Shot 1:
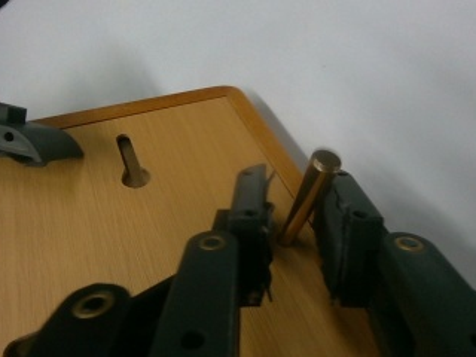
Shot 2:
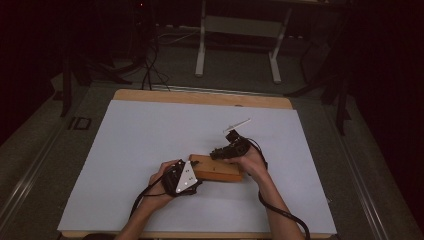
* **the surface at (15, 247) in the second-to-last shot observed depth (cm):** 10
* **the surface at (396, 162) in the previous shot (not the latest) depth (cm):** 13
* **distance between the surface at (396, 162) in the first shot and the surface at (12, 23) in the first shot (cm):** 43
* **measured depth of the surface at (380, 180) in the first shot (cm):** 13
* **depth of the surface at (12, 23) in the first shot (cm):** 37
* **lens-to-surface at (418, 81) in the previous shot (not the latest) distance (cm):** 13
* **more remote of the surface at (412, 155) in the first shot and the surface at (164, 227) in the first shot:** surface at (412, 155) in the first shot
